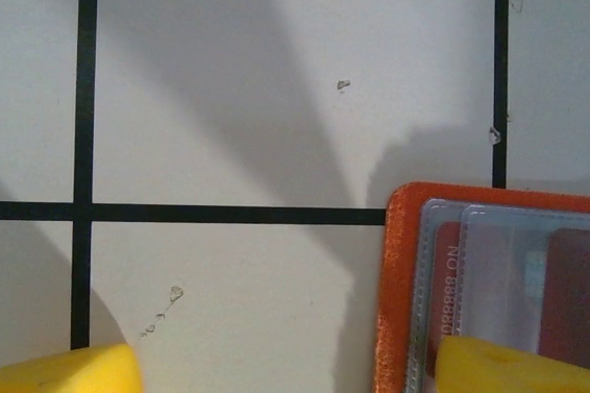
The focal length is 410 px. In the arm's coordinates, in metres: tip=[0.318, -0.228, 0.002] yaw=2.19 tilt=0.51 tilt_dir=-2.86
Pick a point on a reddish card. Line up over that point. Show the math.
Reddish card: pixel (447, 302)
Spot straight below the gripper: (279, 352)
Gap right in the image ≈ 0.038 m
Gap up in the image ≈ 0.012 m
Image right, in the arm's axes = (cos(yaw), sin(yaw)) = (cos(2.19), sin(2.19)) = (-0.580, 0.814)
Image up, in the arm's axes = (-sin(yaw), cos(yaw)) = (-0.814, -0.580)
Move = gap right × image right + gap up × image up = 0.038 × (-0.580, 0.814) + 0.012 × (-0.814, -0.580) = (-0.032, 0.024) m
Goal = tip + move = (0.318, -0.228) + (-0.032, 0.024) = (0.286, -0.204) m
Distance to move = √((-0.032)² + 0.024²) = 0.040 m
Already lined up (within 0.02 m)? 0.040 ≥ 0.02, so no
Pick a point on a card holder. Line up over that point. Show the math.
Card holder: pixel (399, 308)
Spot straight below the gripper: (279, 352)
Gap right in the image ≈ 0.028 m
Gap up in the image ≈ 0.010 m
Image right, in the arm's axes = (cos(yaw), sin(yaw)) = (cos(2.19), sin(2.19)) = (-0.580, 0.814)
Image up, in the arm's axes = (-sin(yaw), cos(yaw)) = (-0.814, -0.580)
Move = gap right × image right + gap up × image up = 0.028 × (-0.580, 0.814) + 0.010 × (-0.814, -0.580) = (-0.024, 0.017) m
Goal = tip + move = (0.318, -0.228) + (-0.024, 0.017) = (0.294, -0.211) m
Distance to move = √((-0.024)² + 0.017²) = 0.029 m
Already lined up (within 0.02 m)? 0.029 ≥ 0.02, so no
